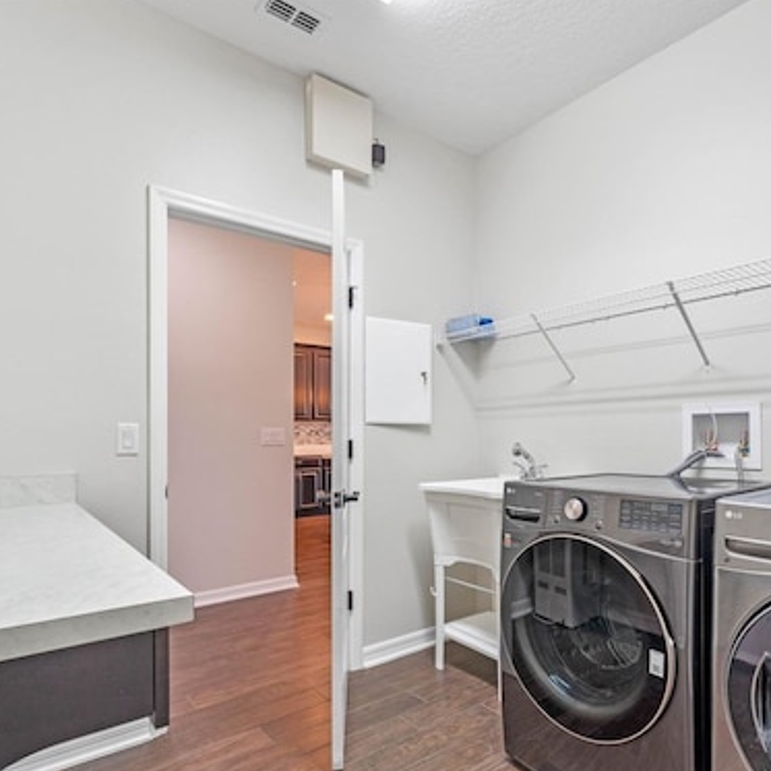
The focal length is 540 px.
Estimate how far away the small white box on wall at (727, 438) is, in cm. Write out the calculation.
Edge pixels: (682, 436), (761, 436)
Physical span ≈ 29.2 cm
Span in pixels = 761 - 682 = 79 px
Distance from the camera = focal length × physical span / span in pixels = 540 × 29.2 / 79 = 199.6 cm
